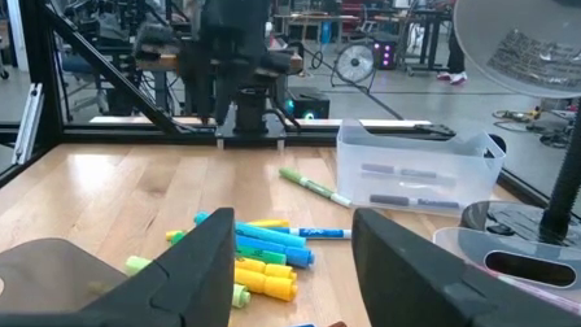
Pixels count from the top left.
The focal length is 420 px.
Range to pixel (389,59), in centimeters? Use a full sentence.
In camera coordinates, pixel (389,59) has a depth of 453.2 centimeters.
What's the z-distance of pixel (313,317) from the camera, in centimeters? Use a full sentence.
From the lens, pixel (313,317) is about 36.6 centimeters away.
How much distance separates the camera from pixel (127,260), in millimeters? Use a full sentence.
From the lens, pixel (127,260) is about 412 millimeters away.
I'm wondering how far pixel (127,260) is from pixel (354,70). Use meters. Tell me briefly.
Straight-line distance, pixel (354,70) to pixel (127,260): 3.942 meters.
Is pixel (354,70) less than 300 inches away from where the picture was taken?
yes
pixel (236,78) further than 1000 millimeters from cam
no
